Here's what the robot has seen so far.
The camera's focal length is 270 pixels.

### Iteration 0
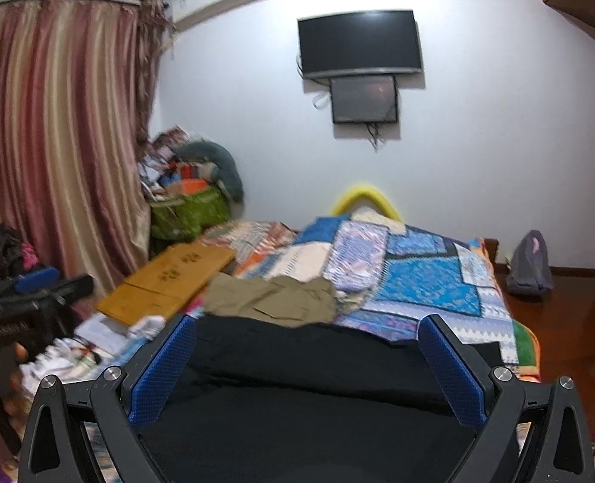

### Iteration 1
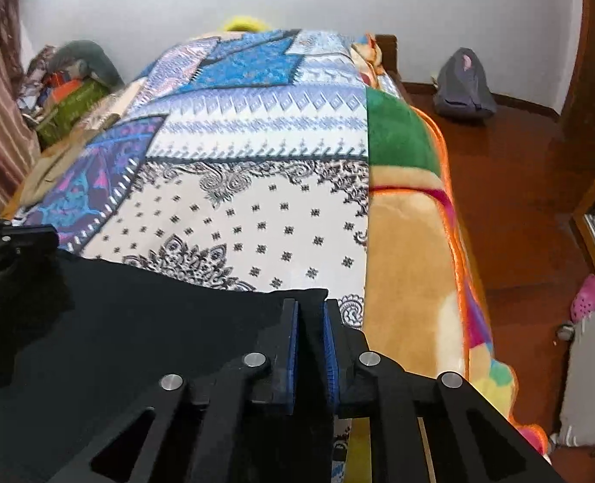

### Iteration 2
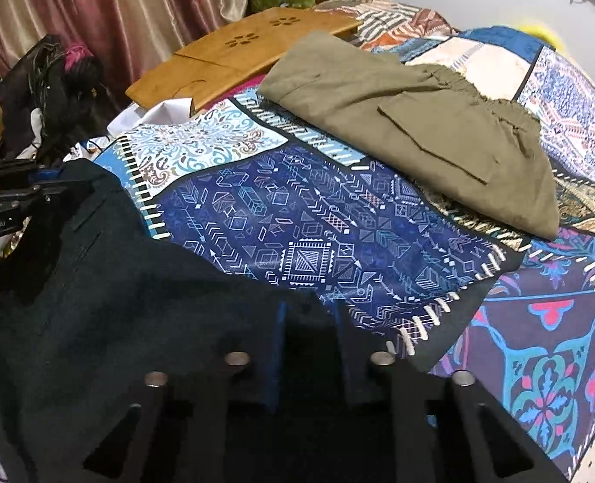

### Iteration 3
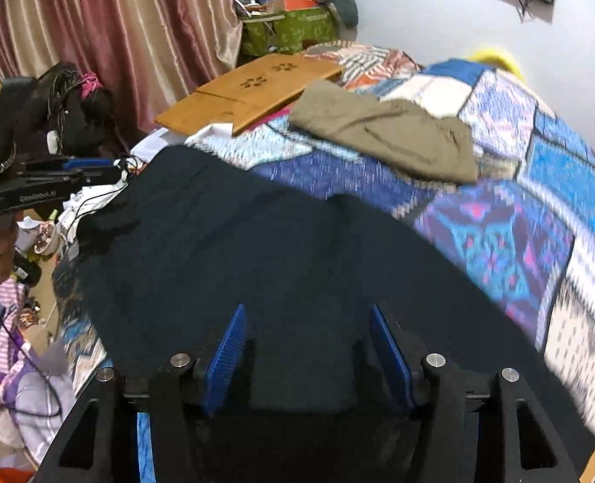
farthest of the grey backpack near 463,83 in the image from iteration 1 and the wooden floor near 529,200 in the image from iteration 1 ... The grey backpack.
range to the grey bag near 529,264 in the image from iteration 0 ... 1.1 meters.
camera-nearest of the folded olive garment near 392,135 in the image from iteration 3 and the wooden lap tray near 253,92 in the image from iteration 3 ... The folded olive garment.
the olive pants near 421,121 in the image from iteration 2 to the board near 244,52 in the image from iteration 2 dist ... 0.4 meters.
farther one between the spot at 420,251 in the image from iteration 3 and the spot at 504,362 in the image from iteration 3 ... The spot at 420,251 in the image from iteration 3.
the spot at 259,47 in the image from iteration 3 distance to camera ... 1.3 meters.
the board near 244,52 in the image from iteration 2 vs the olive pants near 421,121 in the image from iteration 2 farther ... The board.
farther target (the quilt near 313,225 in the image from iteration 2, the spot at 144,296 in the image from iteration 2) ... The quilt near 313,225 in the image from iteration 2.
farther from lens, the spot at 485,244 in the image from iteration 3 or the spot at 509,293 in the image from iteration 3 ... The spot at 485,244 in the image from iteration 3.
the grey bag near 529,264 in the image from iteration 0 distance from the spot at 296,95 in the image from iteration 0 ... 1.8 meters.
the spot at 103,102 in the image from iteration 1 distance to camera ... 0.9 meters.
